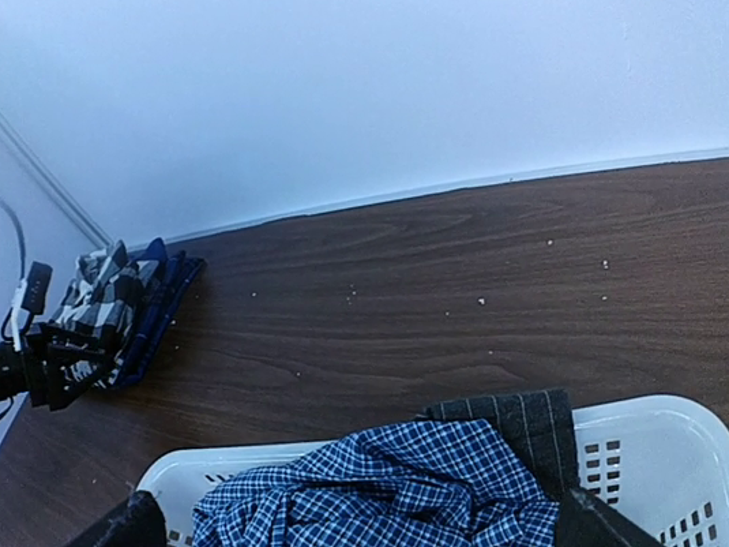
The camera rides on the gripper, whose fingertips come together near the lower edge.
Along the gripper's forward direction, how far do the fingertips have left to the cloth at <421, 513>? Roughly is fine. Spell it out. Seventy-two millimetres.
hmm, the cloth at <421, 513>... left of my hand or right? Right.
